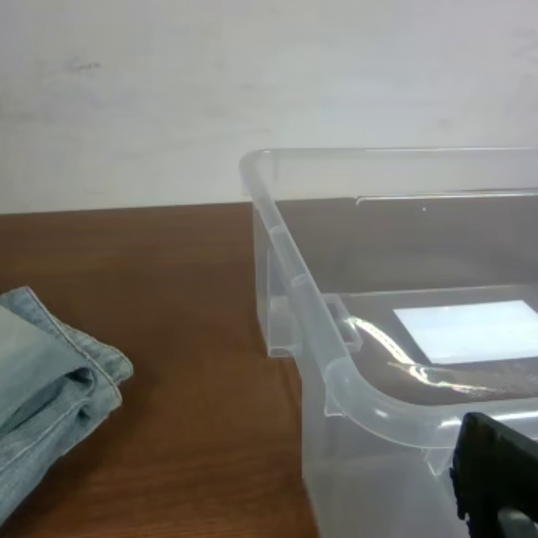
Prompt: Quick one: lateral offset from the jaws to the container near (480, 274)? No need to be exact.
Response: Right: 24 centimeters

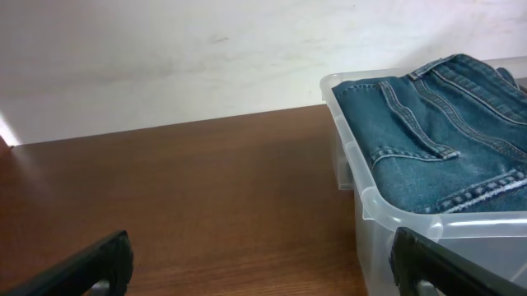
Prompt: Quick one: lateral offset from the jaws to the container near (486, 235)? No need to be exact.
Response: Right: 12 centimeters

